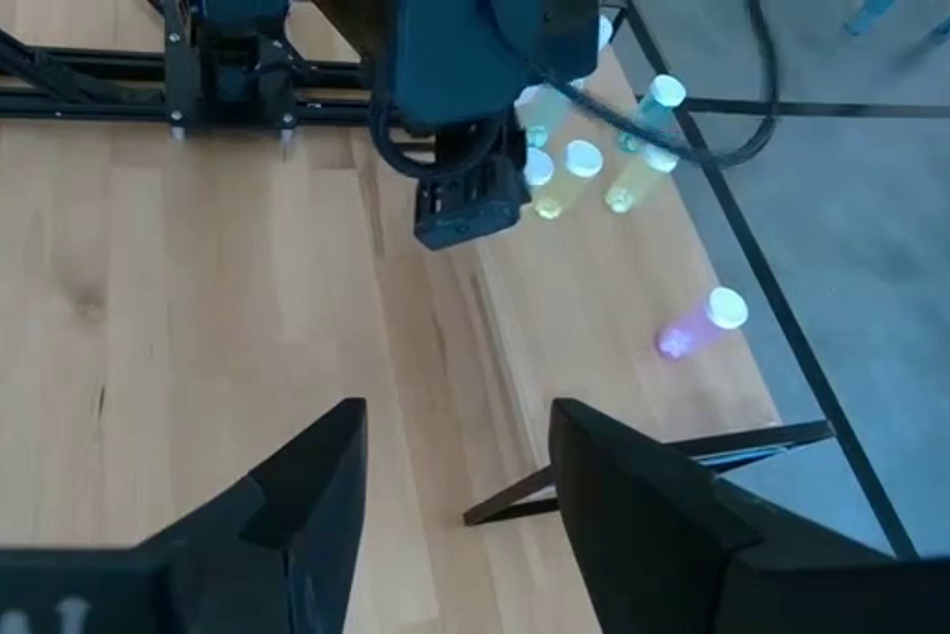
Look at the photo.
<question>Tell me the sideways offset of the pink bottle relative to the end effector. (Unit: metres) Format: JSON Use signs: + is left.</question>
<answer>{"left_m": -0.194}</answer>
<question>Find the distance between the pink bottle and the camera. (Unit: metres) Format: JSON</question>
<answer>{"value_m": 0.373}</answer>
